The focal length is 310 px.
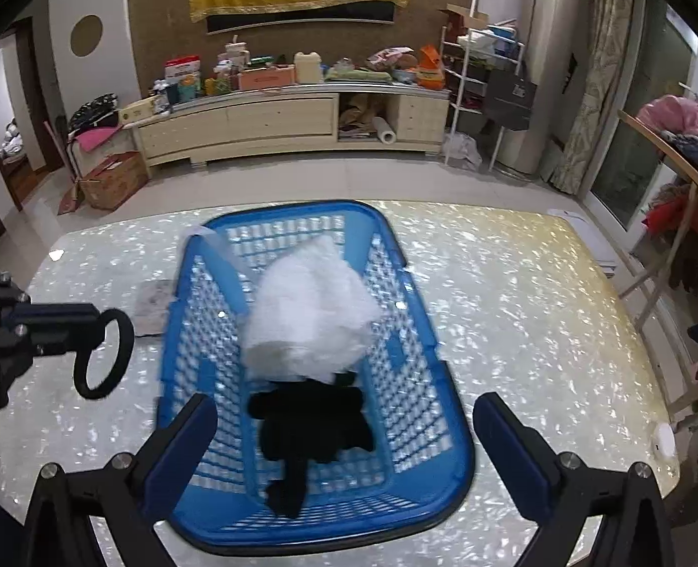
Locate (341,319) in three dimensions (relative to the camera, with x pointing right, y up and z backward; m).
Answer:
(-0.005, -0.026, -0.217)

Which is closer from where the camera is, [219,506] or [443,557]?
[219,506]

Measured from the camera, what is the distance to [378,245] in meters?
0.272

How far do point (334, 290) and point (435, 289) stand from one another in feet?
0.661

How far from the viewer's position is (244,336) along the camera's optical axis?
21.9cm

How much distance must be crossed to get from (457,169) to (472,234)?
1.312 m

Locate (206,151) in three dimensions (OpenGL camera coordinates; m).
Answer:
(-0.787, 0.752, -1.463)

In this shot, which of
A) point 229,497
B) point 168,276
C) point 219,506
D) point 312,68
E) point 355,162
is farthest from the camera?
point 355,162

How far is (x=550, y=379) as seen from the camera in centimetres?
30.6

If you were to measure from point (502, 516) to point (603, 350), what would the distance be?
0.293m

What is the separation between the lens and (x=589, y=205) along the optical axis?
58.92 inches

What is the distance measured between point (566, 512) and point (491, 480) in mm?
258

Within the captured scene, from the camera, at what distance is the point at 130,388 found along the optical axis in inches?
11.04

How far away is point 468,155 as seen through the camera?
1620 millimetres

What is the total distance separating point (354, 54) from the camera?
140.2 cm

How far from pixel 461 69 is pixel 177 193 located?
5.281 ft

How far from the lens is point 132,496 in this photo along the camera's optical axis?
4.6cm

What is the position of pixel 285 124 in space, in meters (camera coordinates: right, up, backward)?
(-0.327, 0.842, -1.431)

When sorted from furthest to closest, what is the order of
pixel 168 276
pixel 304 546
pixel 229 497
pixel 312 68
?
1. pixel 312 68
2. pixel 168 276
3. pixel 229 497
4. pixel 304 546

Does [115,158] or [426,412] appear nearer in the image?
[426,412]

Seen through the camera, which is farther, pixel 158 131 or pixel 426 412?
pixel 158 131

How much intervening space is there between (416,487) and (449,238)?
38.5 centimetres

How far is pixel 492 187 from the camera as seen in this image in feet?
4.930
